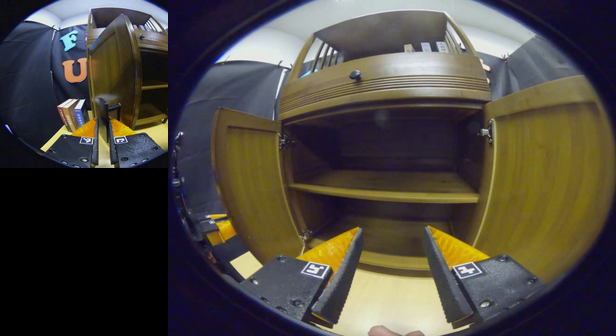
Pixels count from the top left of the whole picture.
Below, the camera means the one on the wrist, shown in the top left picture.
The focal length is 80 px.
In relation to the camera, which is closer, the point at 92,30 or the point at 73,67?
the point at 92,30

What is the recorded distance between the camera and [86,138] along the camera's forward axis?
68mm

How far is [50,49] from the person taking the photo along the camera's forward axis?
2.494ft

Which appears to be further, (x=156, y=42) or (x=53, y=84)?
(x=53, y=84)

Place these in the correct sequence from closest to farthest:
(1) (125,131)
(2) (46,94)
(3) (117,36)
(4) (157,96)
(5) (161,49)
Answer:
(1) (125,131) < (3) (117,36) < (5) (161,49) < (4) (157,96) < (2) (46,94)

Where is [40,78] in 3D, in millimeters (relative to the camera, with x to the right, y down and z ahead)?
(-466, -68, 688)

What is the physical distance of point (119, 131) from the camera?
0.07m

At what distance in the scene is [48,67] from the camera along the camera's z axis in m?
0.77

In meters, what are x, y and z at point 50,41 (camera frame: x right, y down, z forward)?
(-0.466, -0.586, 0.738)

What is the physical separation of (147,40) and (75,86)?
0.77m

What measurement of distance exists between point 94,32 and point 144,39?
0.26 m

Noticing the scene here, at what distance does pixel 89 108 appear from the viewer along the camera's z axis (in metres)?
0.82

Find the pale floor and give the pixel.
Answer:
(165, 135)

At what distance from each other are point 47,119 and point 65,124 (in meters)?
0.42

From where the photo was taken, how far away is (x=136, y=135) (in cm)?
5.1

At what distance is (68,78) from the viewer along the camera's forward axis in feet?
2.67

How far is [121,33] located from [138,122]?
0.53m

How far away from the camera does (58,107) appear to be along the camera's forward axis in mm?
400
